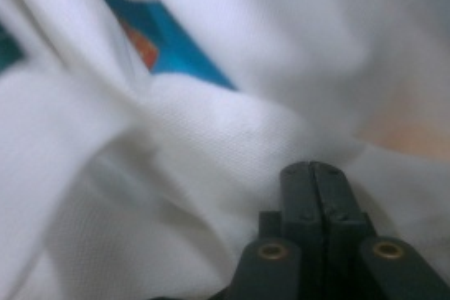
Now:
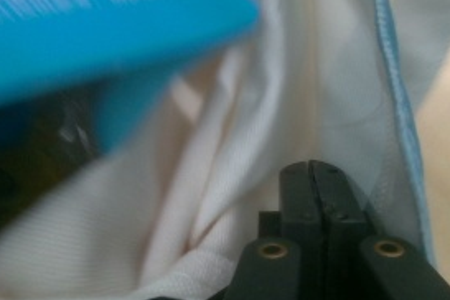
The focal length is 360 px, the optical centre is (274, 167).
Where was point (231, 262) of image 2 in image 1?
hidden
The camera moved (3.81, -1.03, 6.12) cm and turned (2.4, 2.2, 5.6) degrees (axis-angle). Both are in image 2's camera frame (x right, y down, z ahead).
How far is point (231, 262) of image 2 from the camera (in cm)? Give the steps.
Match in image 1: hidden, so can't triangulate
Depth by eye ≈ 11.9 cm
